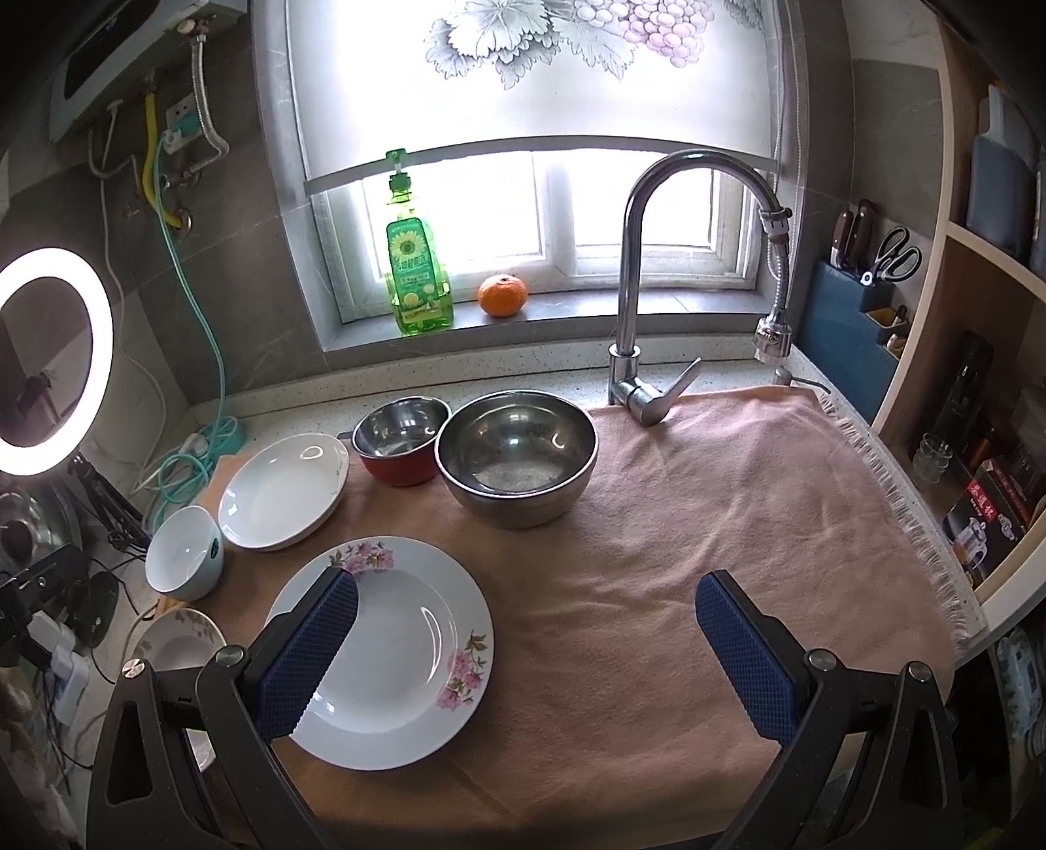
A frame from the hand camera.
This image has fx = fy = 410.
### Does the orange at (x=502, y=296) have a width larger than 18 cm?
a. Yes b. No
b

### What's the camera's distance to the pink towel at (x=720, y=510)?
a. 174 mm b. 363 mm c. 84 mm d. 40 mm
b

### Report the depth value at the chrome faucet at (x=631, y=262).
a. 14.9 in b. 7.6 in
a

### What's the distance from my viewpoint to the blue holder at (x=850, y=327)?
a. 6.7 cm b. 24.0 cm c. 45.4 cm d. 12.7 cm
c

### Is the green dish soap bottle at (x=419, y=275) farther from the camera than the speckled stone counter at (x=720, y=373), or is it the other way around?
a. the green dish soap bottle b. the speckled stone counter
b

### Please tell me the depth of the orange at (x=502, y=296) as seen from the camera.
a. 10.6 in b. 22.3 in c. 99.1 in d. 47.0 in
b

